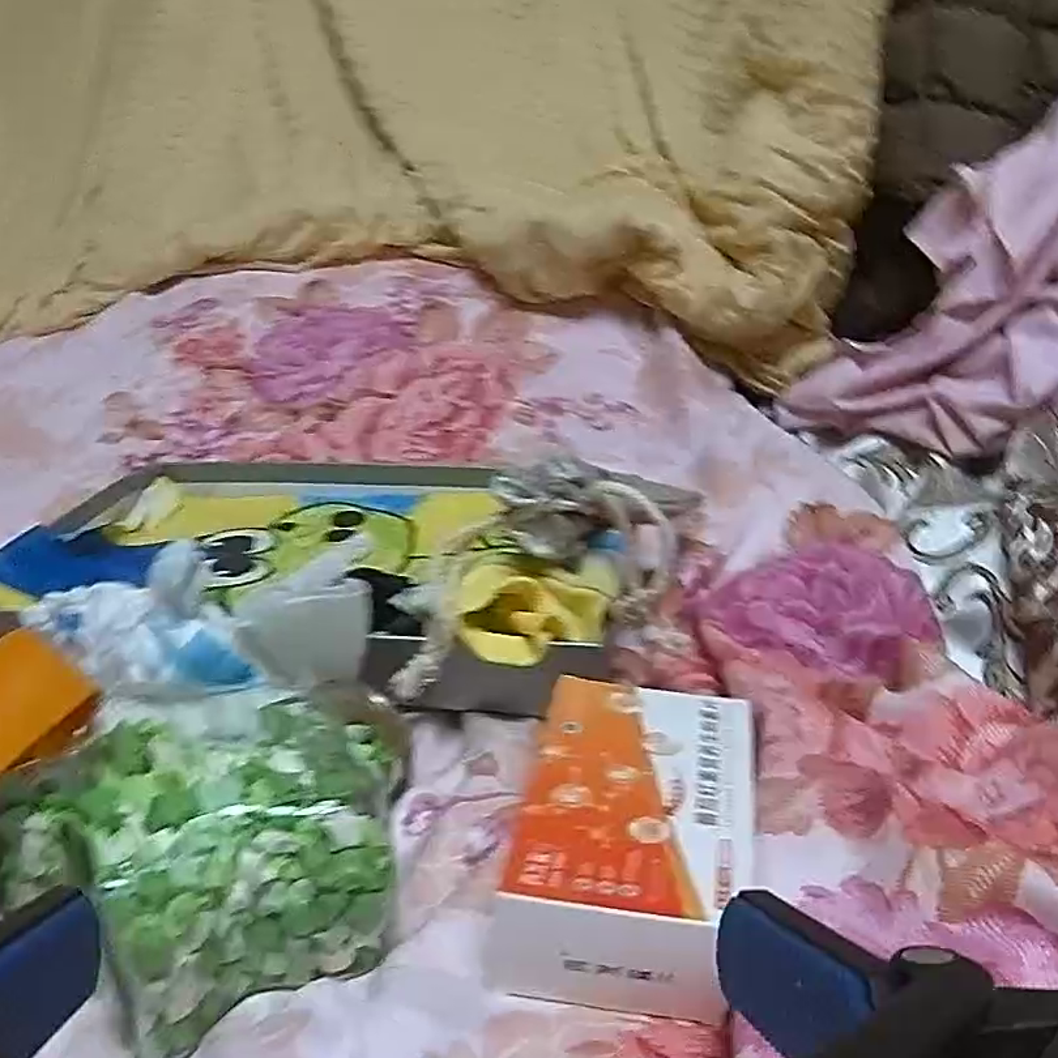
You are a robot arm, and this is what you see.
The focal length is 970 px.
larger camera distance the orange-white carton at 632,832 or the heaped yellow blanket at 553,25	heaped yellow blanket
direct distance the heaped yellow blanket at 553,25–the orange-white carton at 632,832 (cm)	97.9
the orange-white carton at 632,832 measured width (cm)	7.5
